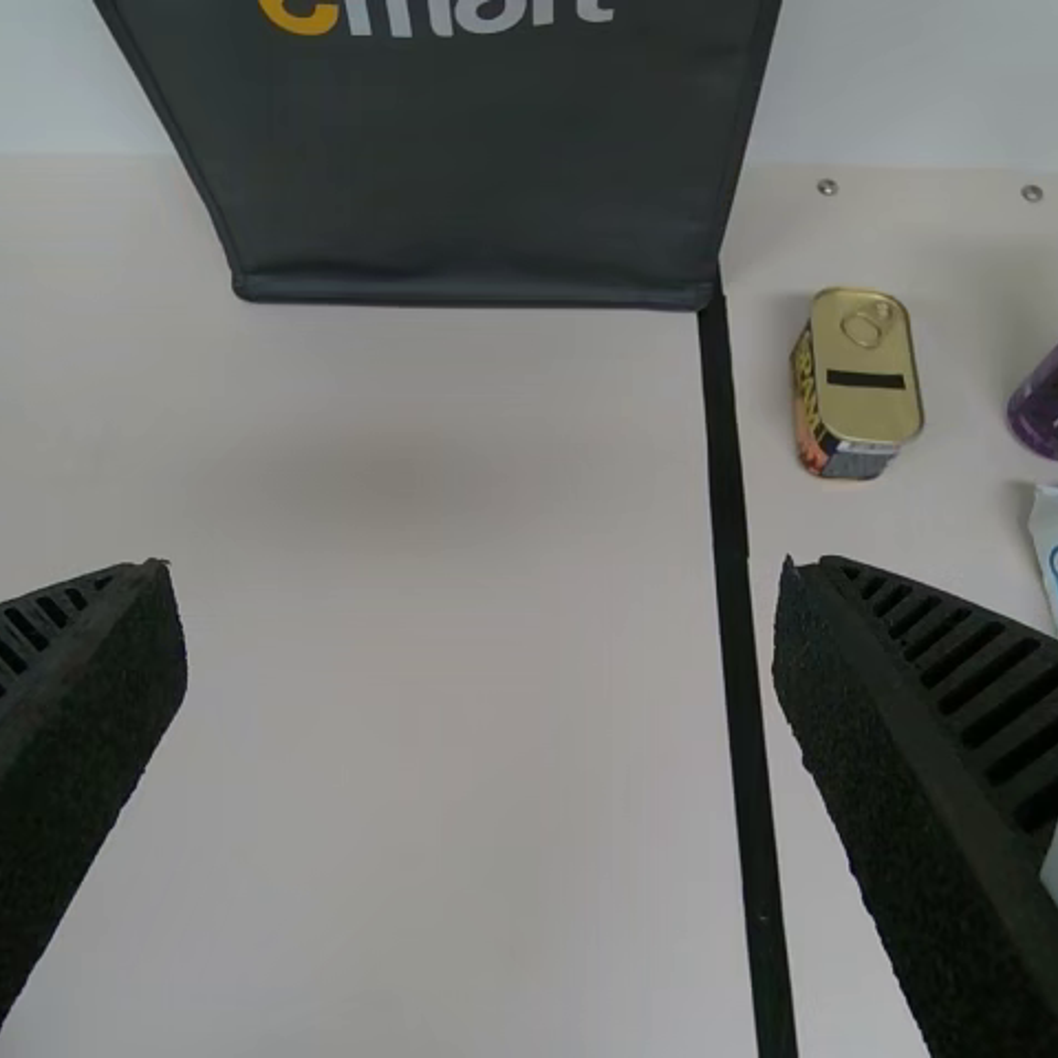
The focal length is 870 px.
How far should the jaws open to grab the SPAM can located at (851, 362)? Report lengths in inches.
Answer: 2.5 in
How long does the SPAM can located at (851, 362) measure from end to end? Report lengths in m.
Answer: 0.108 m
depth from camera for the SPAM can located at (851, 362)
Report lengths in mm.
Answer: 471 mm
